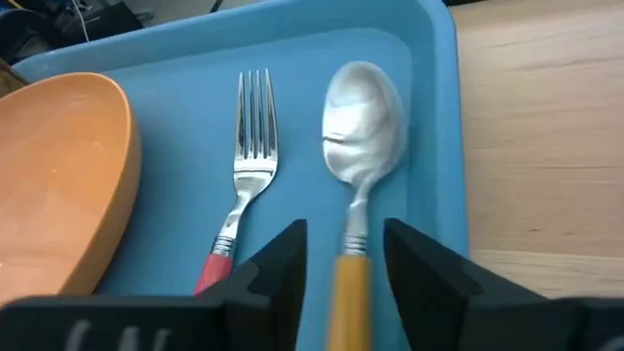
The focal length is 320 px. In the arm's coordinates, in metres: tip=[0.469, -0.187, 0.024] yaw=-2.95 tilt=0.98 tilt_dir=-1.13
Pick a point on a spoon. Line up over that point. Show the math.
Spoon: at (361, 127)
Going straight down, the gripper lands at: (359, 252)
Gap right in the picture ≈ 0.007 m
Gap up in the picture ≈ 0.057 m
Picture right, in the arm's axes = (cos(yaw), sin(yaw)) = (cos(-2.95), sin(-2.95)) = (-0.982, -0.190)
Picture up, in the arm's axes = (-sin(yaw), cos(yaw)) = (0.190, -0.982)
Move = gap right × picture right + gap up × picture up = 0.007 × (-0.982, -0.190) + 0.057 × (0.190, -0.982) = (0.004, -0.057) m
Target = tip + move = (0.469, -0.187) + (0.004, -0.057) = (0.473, -0.244) m
Distance to move = √(0.004² + (-0.057)²) = 0.057 m
Lined up to begin with (within 0.02 m)? 0.057 ≥ 0.02, so no
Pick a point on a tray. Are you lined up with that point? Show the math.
Tray: at (429, 58)
Going straight down, the gripper lands at: (359, 252)
Gap right in the picture ≈ 0.044 m
Gap up in the picture ≈ 0.092 m
Picture right, in the arm's axes = (cos(yaw), sin(yaw)) = (cos(-2.95), sin(-2.95)) = (-0.982, -0.190)
Picture up, in the arm's axes = (-sin(yaw), cos(yaw)) = (0.190, -0.982)
Move = gap right × picture right + gap up × picture up = 0.044 × (-0.982, -0.190) + 0.092 × (0.190, -0.982) = (-0.026, -0.099) m
Target = tip + move = (0.469, -0.187) + (-0.026, -0.099) = (0.443, -0.286) m
Distance to move = √((-0.026)² + (-0.099)²) = 0.102 m
Lined up (within 0.02 m)? 0.102 ≥ 0.02, so no
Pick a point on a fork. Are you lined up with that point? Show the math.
Fork: at (249, 166)
Going straight down, the gripper lands at: (359, 252)
Gap right in the picture ≈ -0.058 m
Gap up in the picture ≈ 0.056 m
Picture right, in the arm's axes = (cos(yaw), sin(yaw)) = (cos(-2.95), sin(-2.95)) = (-0.982, -0.190)
Picture up, in the arm's axes = (-sin(yaw), cos(yaw)) = (0.190, -0.982)
Move = gap right × picture right + gap up × picture up = -0.058 × (-0.982, -0.190) + 0.056 × (0.190, -0.982) = (0.068, -0.044) m
Target = tip + move = (0.469, -0.187) + (0.068, -0.044) = (0.537, -0.231) m
Distance to move = √(0.068² + (-0.044)²) = 0.081 m
Lined up (within 0.02 m)? 0.081 ≥ 0.02, so no
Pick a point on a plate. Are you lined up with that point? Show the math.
Plate: at (58, 175)
Going straight down, the gripper lands at: (359, 252)
Gap right in the picture ≈ -0.211 m
Gap up in the picture ≈ 0.078 m
Picture right, in the arm's axes = (cos(yaw), sin(yaw)) = (cos(-2.95), sin(-2.95)) = (-0.982, -0.190)
Picture up, in the arm's axes = (-sin(yaw), cos(yaw)) = (0.190, -0.982)
Move = gap right × picture right + gap up × picture up = -0.211 × (-0.982, -0.190) + 0.078 × (0.190, -0.982) = (0.222, -0.037) m
Target = tip + move = (0.469, -0.187) + (0.222, -0.037) = (0.691, -0.224) m
Distance to move = √(0.222² + (-0.037)²) = 0.225 m
Lined up (within 0.02 m)? 0.225 ≥ 0.02, so no
